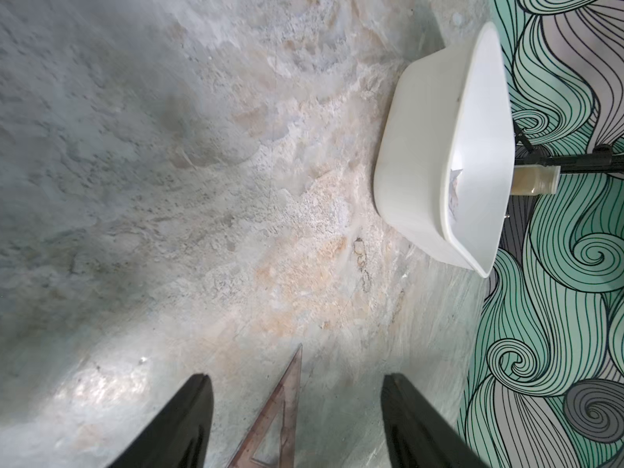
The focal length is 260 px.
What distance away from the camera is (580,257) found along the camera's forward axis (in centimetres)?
68.0

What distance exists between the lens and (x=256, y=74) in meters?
0.14

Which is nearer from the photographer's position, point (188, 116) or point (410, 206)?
point (188, 116)

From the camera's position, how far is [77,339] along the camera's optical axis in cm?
9.4

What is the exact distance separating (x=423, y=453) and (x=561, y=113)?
0.82 metres

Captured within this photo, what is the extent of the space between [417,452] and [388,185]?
174 millimetres

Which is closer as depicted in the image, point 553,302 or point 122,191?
point 122,191

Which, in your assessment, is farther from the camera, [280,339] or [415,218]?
[415,218]

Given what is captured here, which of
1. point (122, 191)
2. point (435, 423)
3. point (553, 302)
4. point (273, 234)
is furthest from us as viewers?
point (553, 302)

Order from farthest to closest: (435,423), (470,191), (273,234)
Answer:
(470,191), (273,234), (435,423)

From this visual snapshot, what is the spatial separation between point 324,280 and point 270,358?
65 millimetres

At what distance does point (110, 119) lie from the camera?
95 millimetres

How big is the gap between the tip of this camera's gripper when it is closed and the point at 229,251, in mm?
73

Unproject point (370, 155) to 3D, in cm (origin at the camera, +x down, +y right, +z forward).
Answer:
(-6.2, 4.9, 22.7)

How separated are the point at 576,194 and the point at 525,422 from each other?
0.55 m

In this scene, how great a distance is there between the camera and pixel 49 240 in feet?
0.28

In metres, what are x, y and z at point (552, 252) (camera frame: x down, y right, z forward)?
(0.046, 0.618, 0.712)

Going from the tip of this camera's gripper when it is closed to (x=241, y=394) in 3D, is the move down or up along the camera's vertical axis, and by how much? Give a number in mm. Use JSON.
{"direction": "down", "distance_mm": 40}

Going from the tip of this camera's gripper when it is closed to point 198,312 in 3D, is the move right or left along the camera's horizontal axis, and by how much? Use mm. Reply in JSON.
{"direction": "left", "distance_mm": 53}

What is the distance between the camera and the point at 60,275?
3.50 inches

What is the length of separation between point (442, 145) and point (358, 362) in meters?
0.20

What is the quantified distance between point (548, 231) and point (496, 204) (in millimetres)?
527

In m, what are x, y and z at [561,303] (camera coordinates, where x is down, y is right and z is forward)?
(0.160, 0.610, 0.676)

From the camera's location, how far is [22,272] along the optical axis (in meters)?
0.08

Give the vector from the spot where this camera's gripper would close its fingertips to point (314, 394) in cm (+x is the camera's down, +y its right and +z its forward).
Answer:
(7.1, 0.7, 11.8)

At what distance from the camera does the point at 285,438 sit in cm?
19.3

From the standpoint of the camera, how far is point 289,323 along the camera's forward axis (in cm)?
18.0
